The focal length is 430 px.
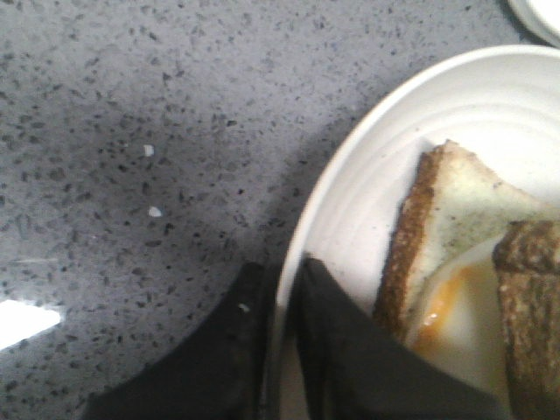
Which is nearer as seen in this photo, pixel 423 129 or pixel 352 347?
pixel 352 347

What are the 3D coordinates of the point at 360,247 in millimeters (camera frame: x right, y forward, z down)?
(26, 138, 18)

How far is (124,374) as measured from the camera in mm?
113

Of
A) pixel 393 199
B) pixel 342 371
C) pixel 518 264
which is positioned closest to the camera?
pixel 342 371

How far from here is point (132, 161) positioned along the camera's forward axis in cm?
12.0

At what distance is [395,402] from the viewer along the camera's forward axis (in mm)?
61

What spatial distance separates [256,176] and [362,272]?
0.150 ft

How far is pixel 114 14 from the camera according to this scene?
0.12 metres

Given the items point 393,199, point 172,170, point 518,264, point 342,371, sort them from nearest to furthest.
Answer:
1. point 342,371
2. point 518,264
3. point 172,170
4. point 393,199

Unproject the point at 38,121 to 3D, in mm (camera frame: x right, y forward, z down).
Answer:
(-63, 113, -18)

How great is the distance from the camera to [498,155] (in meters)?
0.17

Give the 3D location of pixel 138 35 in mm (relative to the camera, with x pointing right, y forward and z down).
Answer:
(-41, 124, -45)

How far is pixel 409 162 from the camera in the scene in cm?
14.7

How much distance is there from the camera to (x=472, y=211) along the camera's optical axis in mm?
132

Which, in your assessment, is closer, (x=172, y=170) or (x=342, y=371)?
(x=342, y=371)

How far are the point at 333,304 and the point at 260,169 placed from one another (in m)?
0.05

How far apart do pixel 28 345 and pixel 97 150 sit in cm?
5.2

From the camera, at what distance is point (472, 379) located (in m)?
0.12

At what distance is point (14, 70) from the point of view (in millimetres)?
112

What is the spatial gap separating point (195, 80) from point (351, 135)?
0.05 metres

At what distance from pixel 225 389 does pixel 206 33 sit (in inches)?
4.09

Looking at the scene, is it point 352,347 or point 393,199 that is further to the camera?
point 393,199

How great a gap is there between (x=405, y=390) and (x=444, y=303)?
0.06m
